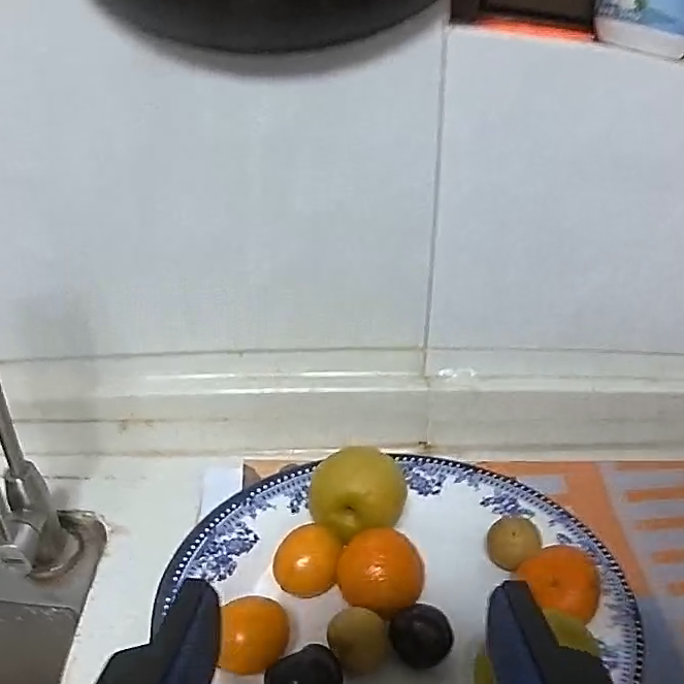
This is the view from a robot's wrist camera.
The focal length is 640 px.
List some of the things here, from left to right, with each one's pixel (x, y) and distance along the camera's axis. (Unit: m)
1. orange fruit: [254, 633], 0.240 m
2. orange fruit: [304, 564], 0.274 m
3. small brown-green fruit: [358, 637], 0.244 m
4. orange fruit: [380, 570], 0.261 m
5. small brown-green fruit: [511, 540], 0.294 m
6. orange fruit: [562, 578], 0.255 m

